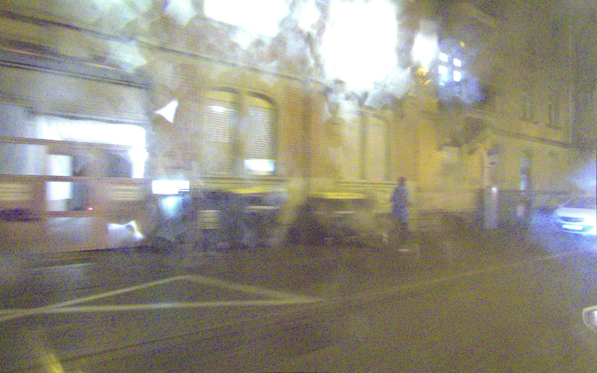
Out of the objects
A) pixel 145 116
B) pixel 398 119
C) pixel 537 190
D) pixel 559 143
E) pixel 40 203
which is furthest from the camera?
pixel 559 143

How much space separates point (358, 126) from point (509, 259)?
539 centimetres

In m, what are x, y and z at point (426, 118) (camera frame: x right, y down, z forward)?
(4.64, -2.48, 11.32)

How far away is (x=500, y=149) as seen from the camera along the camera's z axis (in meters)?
12.3

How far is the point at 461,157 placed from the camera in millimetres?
12552

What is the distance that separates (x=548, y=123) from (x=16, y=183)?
21.6m

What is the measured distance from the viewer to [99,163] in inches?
254

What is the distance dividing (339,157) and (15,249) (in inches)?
302

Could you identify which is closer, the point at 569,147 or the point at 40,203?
the point at 40,203

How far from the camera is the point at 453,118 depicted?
35.7 ft

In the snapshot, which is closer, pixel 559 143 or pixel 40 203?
pixel 40 203

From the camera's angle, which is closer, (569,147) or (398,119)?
(398,119)

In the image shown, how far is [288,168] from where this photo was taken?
849cm

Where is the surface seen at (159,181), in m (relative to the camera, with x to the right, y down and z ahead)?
(-3.13, -0.15, 6.80)

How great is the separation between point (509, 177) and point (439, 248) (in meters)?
9.60

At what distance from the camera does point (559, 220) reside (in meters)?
10.5

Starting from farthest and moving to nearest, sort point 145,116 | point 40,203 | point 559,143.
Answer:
point 559,143 > point 145,116 > point 40,203

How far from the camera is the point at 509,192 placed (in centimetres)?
1272

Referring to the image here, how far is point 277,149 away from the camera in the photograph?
8313 mm

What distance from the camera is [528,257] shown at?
22.4 ft

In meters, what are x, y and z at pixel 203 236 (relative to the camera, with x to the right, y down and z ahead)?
(-2.05, 0.96, 6.42)

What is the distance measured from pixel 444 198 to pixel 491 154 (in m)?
2.89

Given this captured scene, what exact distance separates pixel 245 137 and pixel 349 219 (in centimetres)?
337
